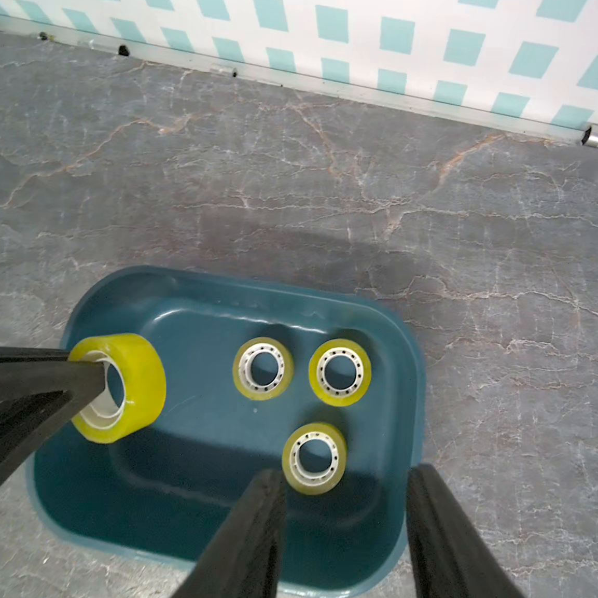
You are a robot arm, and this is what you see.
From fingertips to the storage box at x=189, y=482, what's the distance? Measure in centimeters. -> 22.4 cm.
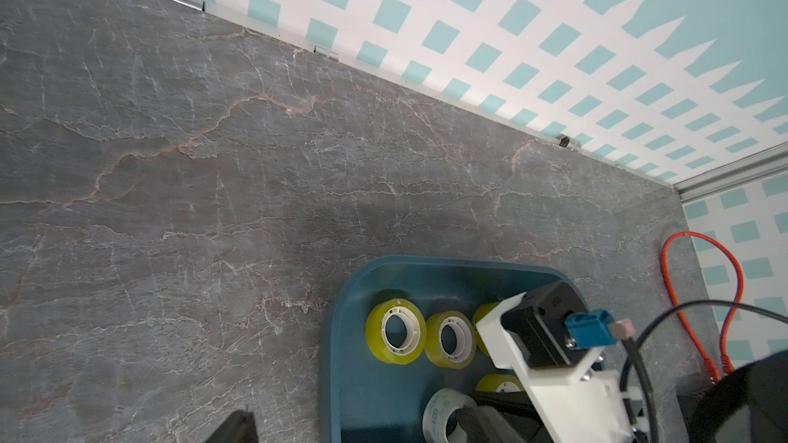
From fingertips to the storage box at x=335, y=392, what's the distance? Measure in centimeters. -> 8.7 cm.
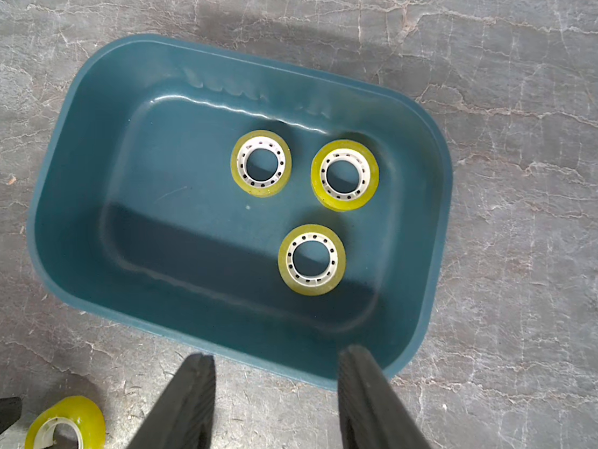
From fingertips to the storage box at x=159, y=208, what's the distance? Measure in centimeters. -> 21.3 cm.
